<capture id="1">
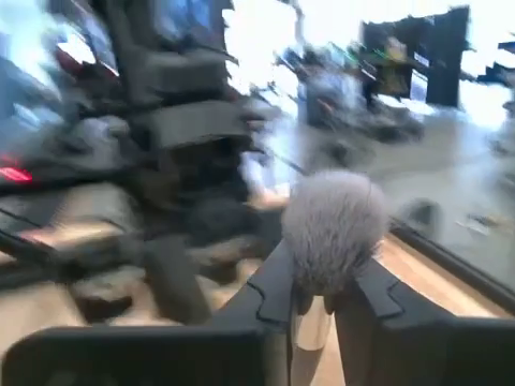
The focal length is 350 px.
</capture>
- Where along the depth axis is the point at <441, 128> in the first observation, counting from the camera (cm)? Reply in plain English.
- The point at <441, 128> in the first observation appears at a camera distance of 457 cm.
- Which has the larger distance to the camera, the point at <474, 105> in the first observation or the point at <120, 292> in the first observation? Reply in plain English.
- Between the point at <474, 105> in the first observation and the point at <120, 292> in the first observation, the one lying at greater depth is the point at <474, 105> in the first observation.
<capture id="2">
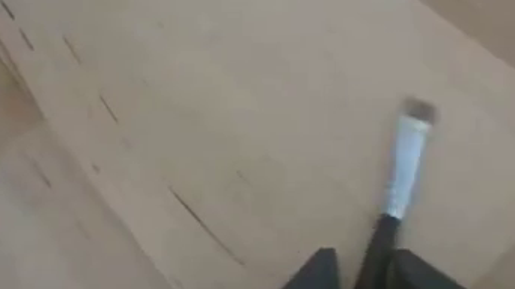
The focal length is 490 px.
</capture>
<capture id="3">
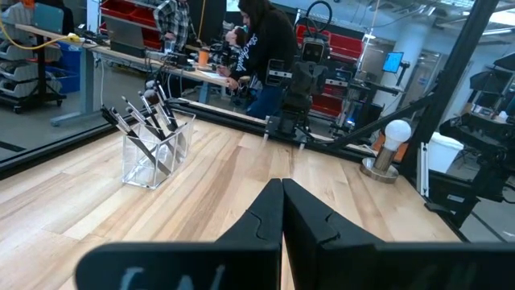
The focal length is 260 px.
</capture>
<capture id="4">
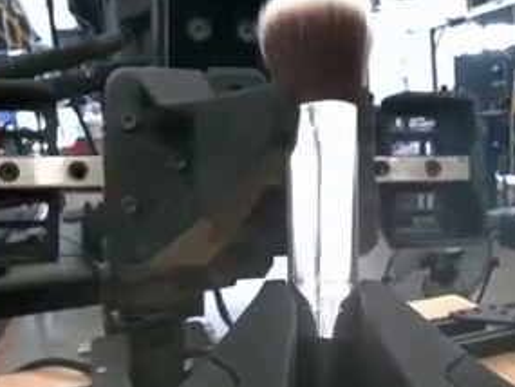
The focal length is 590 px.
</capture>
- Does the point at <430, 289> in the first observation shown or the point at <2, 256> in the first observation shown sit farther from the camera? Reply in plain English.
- Ranking the point at <430, 289> in the first observation shown and the point at <2, 256> in the first observation shown by depth, the farther comes out as the point at <2, 256> in the first observation shown.
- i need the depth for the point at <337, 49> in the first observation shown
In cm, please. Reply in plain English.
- The camera sees the point at <337, 49> in the first observation shown at a depth of 419 cm.
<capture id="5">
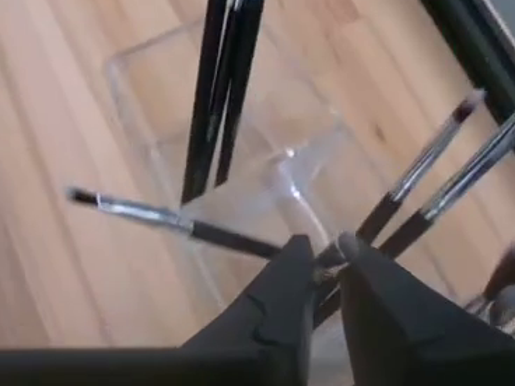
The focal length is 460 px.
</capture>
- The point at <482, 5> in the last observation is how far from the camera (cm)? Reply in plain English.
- The depth of the point at <482, 5> in the last observation is 24 cm.
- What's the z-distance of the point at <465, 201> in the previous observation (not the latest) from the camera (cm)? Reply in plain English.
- The distance from the camera to the point at <465, 201> in the previous observation (not the latest) is 22 cm.
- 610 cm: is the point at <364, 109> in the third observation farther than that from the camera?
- no
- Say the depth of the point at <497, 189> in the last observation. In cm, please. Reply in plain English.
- The point at <497, 189> in the last observation lies at roughly 24 cm from the camera.
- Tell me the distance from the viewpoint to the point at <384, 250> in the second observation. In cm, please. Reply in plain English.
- From where the picture was taken, the point at <384, 250> in the second observation is about 10 cm away.
